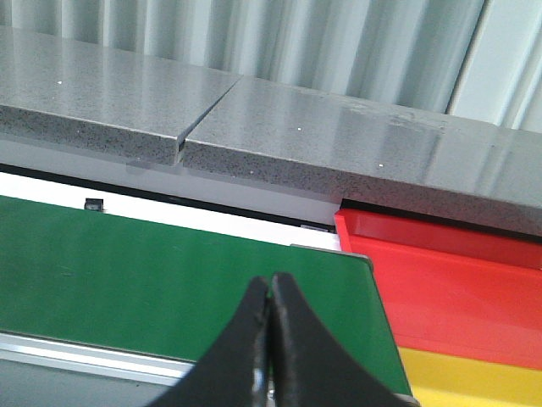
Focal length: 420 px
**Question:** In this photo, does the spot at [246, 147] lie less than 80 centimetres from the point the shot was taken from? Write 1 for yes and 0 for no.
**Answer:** 1

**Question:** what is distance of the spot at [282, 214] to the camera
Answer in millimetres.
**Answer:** Close to 571 millimetres.

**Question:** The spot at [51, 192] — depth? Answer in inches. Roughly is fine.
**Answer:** 21 inches, roughly.

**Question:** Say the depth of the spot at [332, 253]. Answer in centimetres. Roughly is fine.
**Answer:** Its depth is about 38 centimetres.

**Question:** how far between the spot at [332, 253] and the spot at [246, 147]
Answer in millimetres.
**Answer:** Best guess: 208 millimetres.

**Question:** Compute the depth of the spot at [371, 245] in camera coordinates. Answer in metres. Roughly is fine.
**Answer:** Around 0.55 metres.

